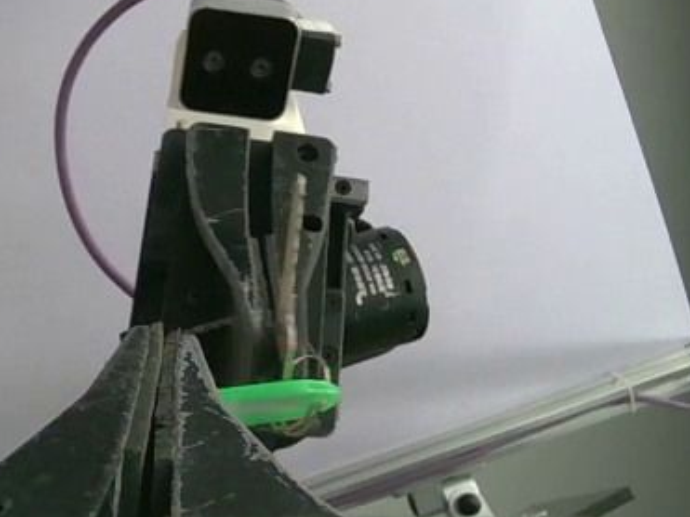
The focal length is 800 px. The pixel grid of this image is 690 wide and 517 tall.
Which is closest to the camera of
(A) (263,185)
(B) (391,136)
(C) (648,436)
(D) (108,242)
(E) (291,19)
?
(A) (263,185)

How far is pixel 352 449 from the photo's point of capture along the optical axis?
2.800 feet

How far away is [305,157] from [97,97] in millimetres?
492

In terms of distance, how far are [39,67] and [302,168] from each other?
1.683 ft

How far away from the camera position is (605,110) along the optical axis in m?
0.85

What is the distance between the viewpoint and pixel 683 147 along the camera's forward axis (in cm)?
252.8

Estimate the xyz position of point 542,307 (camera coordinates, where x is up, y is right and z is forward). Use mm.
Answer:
(-49, 198, 877)

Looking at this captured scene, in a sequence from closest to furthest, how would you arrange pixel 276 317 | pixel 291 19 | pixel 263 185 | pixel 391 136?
pixel 276 317
pixel 263 185
pixel 291 19
pixel 391 136

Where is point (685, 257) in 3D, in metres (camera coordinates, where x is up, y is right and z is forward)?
(0.009, 1.014, 2.638)

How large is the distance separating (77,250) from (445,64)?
15.78 inches

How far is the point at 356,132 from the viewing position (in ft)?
2.58

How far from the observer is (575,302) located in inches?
34.82

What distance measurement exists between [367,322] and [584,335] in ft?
1.91

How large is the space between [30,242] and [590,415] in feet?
1.95

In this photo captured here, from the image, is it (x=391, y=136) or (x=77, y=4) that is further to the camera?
(x=391, y=136)

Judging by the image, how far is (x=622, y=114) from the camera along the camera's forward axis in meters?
0.86

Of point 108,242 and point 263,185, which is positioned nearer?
point 263,185

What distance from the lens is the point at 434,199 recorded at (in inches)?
32.45

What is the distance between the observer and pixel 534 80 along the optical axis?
32.54 inches

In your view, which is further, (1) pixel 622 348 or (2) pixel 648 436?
(2) pixel 648 436

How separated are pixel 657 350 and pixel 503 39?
1.209 feet

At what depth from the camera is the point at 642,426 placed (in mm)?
2878

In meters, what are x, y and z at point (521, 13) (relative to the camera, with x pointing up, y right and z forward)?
(0.240, 0.168, 0.807)
